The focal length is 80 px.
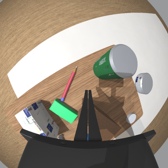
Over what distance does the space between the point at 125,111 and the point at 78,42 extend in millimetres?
297

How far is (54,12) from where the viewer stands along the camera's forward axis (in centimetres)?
89.9

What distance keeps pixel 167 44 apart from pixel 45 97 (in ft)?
2.763

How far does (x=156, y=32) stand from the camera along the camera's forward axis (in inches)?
11.27

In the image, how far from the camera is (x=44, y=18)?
2.902ft

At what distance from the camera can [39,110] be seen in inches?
7.32

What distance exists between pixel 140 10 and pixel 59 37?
2697 millimetres

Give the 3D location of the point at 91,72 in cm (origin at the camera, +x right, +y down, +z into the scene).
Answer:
(2.4, -3.6, 23.9)

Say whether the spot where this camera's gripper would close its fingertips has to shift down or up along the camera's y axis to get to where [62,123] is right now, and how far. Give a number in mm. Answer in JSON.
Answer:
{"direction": "down", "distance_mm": 117}

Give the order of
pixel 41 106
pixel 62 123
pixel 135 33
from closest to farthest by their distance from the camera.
pixel 41 106, pixel 62 123, pixel 135 33

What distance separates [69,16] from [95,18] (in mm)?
1117

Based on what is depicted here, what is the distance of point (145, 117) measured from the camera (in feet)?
0.929

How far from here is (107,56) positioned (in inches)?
5.16

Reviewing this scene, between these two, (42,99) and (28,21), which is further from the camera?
(28,21)

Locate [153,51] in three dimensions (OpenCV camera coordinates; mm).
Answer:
(362, -174, 280)

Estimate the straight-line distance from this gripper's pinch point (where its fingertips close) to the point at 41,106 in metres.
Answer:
0.160

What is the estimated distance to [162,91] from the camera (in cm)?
29.9

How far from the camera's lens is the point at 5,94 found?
2.794 feet

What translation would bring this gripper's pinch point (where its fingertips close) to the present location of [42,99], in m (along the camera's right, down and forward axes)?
(-0.137, 0.034, 0.086)

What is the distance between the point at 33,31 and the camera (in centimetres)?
88.1

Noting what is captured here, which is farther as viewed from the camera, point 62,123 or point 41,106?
point 62,123

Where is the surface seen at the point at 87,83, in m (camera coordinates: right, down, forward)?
(0.010, -0.002, 0.239)

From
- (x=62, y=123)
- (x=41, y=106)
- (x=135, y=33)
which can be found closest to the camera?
(x=41, y=106)

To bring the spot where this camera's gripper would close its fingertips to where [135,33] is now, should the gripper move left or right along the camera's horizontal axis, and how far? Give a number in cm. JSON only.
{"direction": "right", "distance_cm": 22.7}

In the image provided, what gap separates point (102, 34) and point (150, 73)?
0.917 feet

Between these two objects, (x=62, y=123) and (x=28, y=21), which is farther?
(x=28, y=21)

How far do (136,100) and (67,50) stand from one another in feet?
1.033
